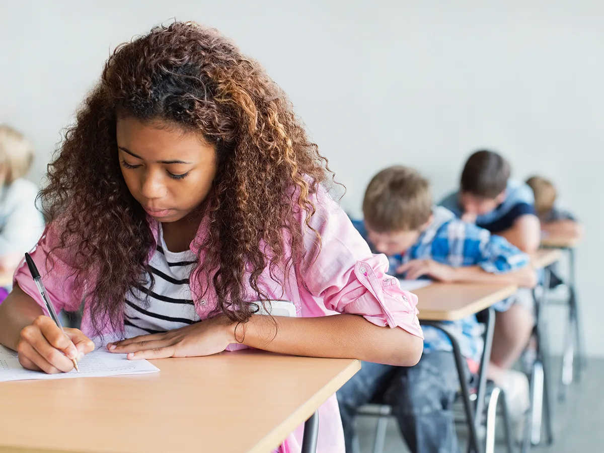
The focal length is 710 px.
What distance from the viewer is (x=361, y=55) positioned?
4395 millimetres

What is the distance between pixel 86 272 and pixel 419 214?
1.17 metres

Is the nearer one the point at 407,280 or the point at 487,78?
the point at 407,280

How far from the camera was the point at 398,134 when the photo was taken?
14.4ft

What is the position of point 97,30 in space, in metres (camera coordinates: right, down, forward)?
(-1.24, -1.18, 4.32)

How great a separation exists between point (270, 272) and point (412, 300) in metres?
0.24

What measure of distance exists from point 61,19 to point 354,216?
209 centimetres

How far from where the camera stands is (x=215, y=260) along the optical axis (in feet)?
3.71

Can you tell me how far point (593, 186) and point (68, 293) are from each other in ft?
11.7

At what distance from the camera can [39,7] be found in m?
4.12

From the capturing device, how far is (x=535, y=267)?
273 centimetres

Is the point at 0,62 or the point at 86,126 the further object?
the point at 0,62

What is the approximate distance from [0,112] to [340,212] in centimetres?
349

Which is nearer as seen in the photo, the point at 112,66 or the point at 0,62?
the point at 112,66

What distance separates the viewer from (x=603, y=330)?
4.17 meters

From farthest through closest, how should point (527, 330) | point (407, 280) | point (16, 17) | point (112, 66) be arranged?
1. point (16, 17)
2. point (527, 330)
3. point (407, 280)
4. point (112, 66)

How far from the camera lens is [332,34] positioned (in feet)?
14.4

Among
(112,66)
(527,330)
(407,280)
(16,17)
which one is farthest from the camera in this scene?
(16,17)

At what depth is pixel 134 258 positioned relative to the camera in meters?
1.21

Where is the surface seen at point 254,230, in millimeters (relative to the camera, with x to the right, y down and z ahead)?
(-74, 6, 1117)

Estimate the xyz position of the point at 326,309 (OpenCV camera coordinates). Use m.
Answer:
(0.04, 0.14, 1.22)

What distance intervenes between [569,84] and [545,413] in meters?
2.13

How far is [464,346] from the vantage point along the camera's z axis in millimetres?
2072
